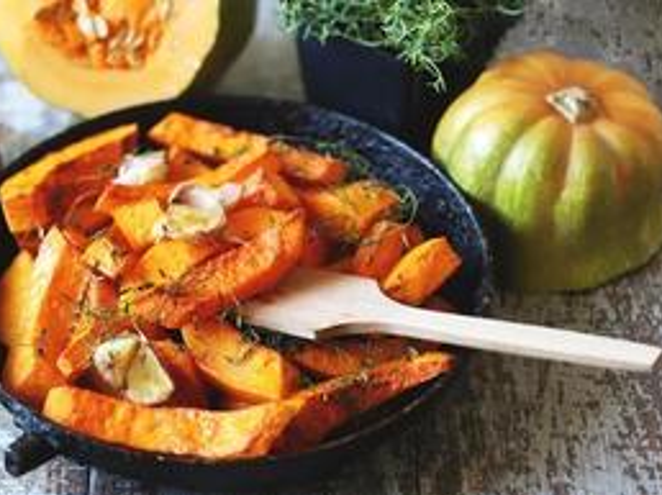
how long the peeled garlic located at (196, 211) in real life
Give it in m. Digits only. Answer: 0.04
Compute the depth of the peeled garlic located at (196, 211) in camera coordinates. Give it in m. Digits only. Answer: 1.25
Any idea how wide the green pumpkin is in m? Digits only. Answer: 0.12
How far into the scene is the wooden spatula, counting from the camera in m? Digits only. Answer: 1.23
